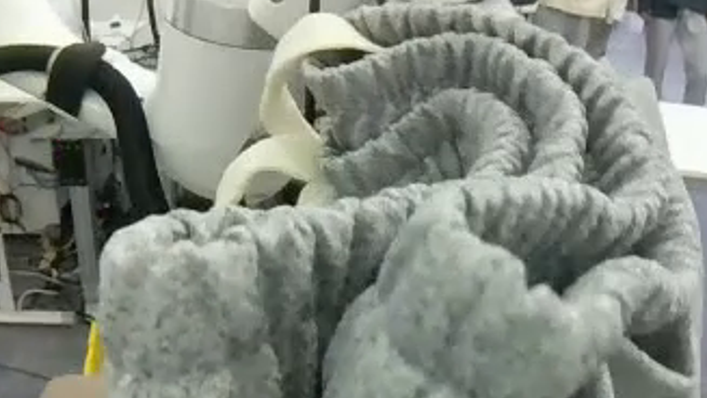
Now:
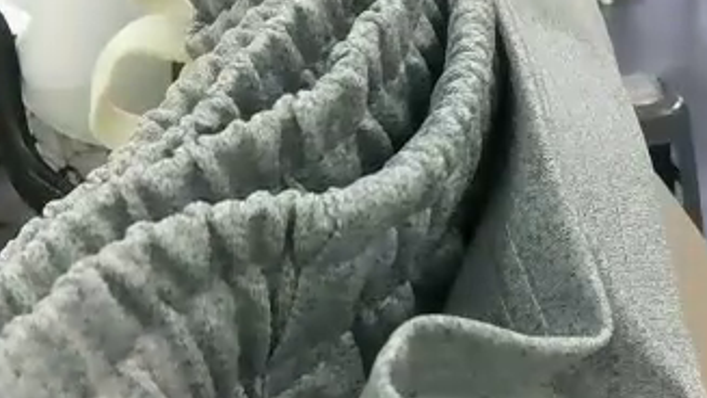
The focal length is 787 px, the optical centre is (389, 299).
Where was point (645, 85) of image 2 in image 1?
hidden
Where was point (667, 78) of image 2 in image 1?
hidden
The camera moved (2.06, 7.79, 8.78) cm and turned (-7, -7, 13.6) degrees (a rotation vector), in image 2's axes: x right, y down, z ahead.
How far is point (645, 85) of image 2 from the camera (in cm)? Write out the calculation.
In image 1: hidden, so can't triangulate
Depth ≈ 198.1 cm
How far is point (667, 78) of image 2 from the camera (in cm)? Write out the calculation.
In image 1: hidden, so can't triangulate
Depth ≈ 297.3 cm
